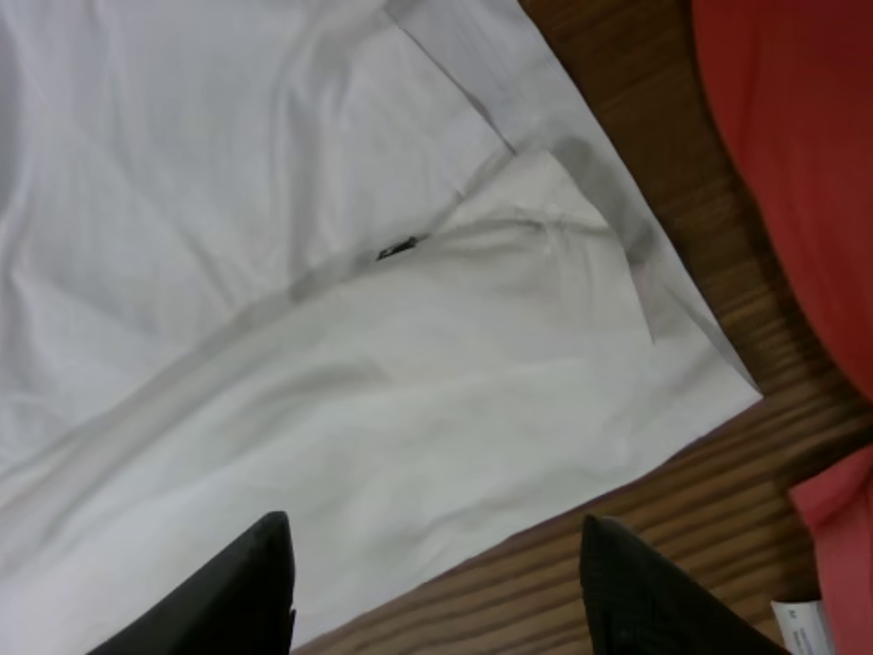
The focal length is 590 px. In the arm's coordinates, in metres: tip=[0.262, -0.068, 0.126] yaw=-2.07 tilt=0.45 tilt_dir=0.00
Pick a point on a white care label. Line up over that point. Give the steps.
White care label: pixel (802, 619)
Where the gripper would land: (533, 403)
Error right in the image ~ 0.095 m
Error up in the image ~ -0.072 m
Image right, in the arm's axes = (cos(yaw), sin(yaw)) = (cos(-2.07), sin(-2.07)) = (-0.479, -0.878)
Image up, in the arm's axes = (-sin(yaw), cos(yaw)) = (0.878, -0.479)
Move = error right * image right + error up * image up = 0.095 * (-0.479, -0.878) + (-0.072) * (0.878, -0.479) = (-0.109, -0.049) m
Target = tip + move = (0.262, -0.068) + (-0.109, -0.049) = (0.153, -0.117) m
Distance to move = sqrt((-0.109)**2 + (-0.049)**2) = 0.120 m
Already lined up (within 0.02 m)? 0.120 >= 0.02, so no
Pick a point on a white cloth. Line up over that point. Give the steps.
White cloth: pixel (159, 166)
Where the gripper would land: (533, 403)
Error right in the image ~ -0.170 m
Error up in the image ~ 0.101 m
Image right, in the arm's axes = (cos(yaw), sin(yaw)) = (cos(-2.07), sin(-2.07)) = (-0.479, -0.878)
Image up, in the arm's axes = (-sin(yaw), cos(yaw)) = (0.878, -0.479)
Move = error right * image right + error up * image up = -0.170 * (-0.479, -0.878) + 0.101 * (0.878, -0.479) = (0.170, 0.101) m
Target = tip + move = (0.262, -0.068) + (0.170, 0.101) = (0.432, 0.033) m
Distance to move = sqrt(0.170**2 + 0.101**2) = 0.198 m
Already lined up (within 0.02 m)? 0.198 >= 0.02, so no
